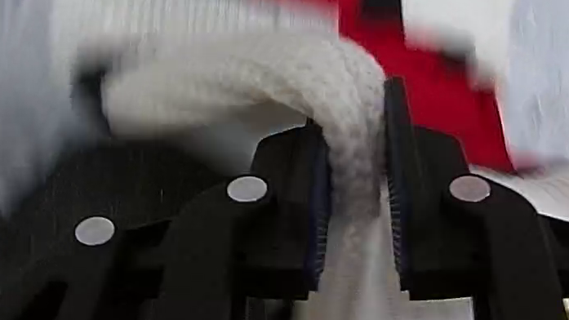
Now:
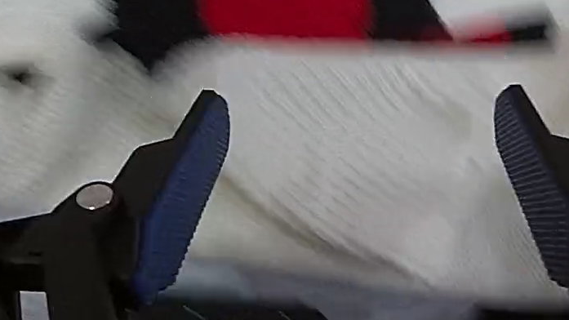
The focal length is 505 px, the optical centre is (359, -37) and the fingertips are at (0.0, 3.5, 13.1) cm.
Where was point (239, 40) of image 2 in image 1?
out of view
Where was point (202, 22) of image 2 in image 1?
out of view
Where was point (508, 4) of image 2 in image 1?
[449, 31]
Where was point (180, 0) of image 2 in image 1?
out of view
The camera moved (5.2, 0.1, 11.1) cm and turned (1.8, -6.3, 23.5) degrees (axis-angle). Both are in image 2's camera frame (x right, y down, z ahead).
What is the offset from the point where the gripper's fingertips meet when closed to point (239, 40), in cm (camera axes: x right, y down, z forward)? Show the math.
Match in image 1: out of view, so can't triangulate
Depth by eye: about 24.8 cm
Right of the camera: about -6.1 cm
Down from the camera: about 3.9 cm
From the fingertips = (right, down, depth) - fingertips = (-6.1, 3.9, 24.8) - (0.0, 3.5, 13.1) = (-6.1, 0.4, 11.7) cm
Between the fingers? no
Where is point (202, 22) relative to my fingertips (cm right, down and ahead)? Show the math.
Match in image 1: out of view, so can't triangulate
Depth by eye: about 24.6 cm
Right of the camera: about -8.0 cm
Down from the camera: about 3.0 cm
From the fingertips = (right, down, depth) - fingertips = (-8.0, 3.0, 24.6) - (0.0, 3.5, 13.1) = (-8.0, -0.5, 11.5) cm
Between the fingers? no
